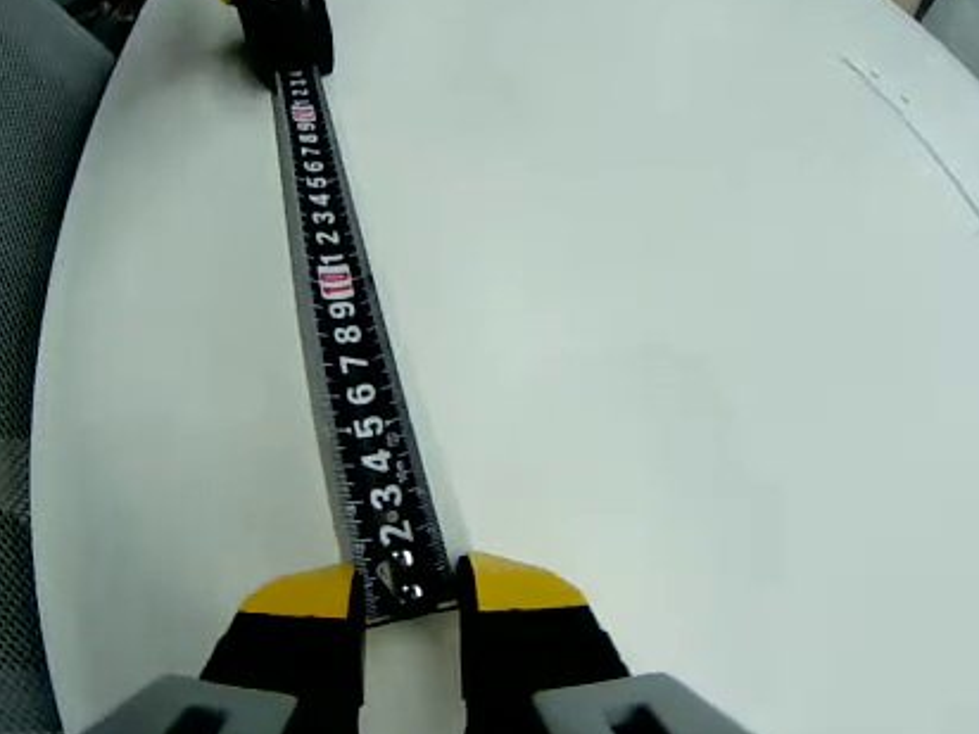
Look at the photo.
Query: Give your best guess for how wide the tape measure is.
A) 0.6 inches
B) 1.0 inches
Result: B)
